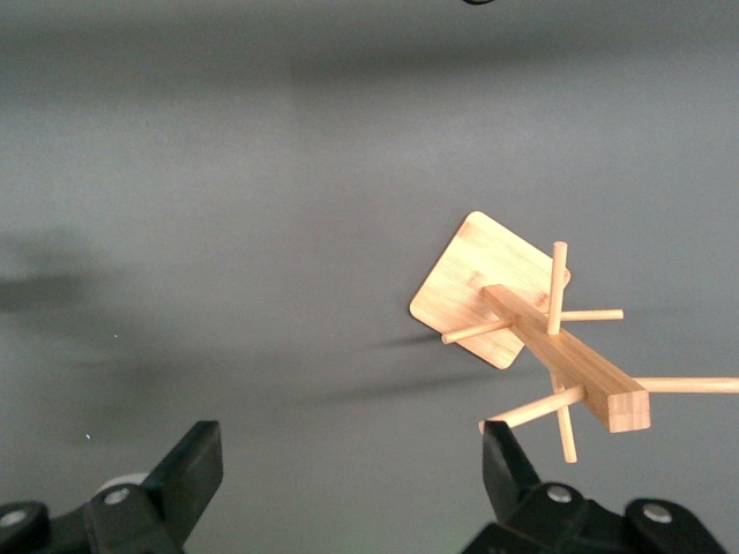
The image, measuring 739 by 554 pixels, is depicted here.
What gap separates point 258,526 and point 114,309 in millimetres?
375

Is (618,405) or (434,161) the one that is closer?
(618,405)

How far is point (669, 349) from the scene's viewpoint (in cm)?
61.5

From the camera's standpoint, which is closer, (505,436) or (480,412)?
(505,436)

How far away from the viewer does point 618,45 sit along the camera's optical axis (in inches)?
21.95

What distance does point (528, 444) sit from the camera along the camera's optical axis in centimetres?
63.6

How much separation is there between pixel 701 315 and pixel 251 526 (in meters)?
0.707

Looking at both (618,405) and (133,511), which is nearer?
(133,511)

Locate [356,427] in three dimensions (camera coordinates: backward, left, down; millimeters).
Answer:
(-631, 23, 211)

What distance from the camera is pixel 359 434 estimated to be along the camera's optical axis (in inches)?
24.92

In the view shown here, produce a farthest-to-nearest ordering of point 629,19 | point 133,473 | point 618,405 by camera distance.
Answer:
point 133,473 > point 629,19 > point 618,405

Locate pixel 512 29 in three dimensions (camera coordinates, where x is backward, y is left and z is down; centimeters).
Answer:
(-55.5, -17.5, -31.2)

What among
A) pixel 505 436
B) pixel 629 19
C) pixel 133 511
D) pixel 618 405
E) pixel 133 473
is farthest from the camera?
pixel 133 473

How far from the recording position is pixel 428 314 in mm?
600

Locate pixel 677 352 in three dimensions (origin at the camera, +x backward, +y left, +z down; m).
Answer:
(-0.616, -0.424, 0.103)

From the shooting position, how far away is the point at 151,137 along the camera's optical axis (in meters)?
0.573

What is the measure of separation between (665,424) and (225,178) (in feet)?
2.294

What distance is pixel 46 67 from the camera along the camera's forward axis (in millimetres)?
559

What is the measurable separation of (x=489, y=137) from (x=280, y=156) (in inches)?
10.65

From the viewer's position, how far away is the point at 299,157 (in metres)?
0.577

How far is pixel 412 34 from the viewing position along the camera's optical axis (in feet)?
1.822

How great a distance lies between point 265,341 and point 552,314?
0.388 m

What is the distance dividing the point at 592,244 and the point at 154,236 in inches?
23.02
